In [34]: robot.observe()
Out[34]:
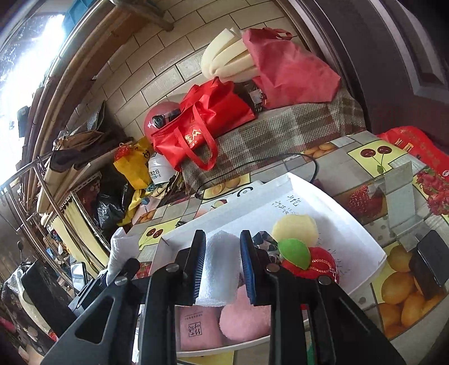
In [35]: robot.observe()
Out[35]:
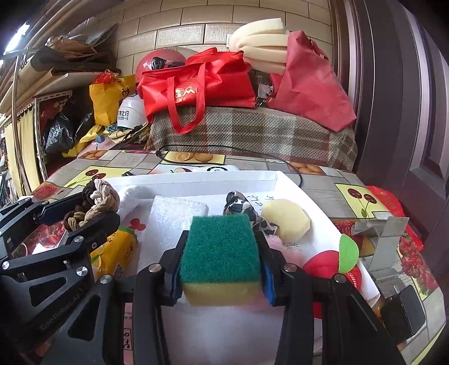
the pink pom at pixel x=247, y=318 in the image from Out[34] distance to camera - 5 inches.
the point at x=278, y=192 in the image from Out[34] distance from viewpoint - 13 inches.
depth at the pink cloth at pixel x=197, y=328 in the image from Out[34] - 6 inches.
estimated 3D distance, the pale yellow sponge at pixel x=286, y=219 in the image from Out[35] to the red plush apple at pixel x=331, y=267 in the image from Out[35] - 3 inches.
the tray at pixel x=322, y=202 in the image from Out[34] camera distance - 9 inches.
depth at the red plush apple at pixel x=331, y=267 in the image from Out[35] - 4 inches.
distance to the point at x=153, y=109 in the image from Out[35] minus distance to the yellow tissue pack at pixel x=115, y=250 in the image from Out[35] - 14 inches.
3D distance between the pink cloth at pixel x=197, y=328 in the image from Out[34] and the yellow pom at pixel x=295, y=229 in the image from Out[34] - 7 inches.
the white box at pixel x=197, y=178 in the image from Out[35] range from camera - 10 inches.
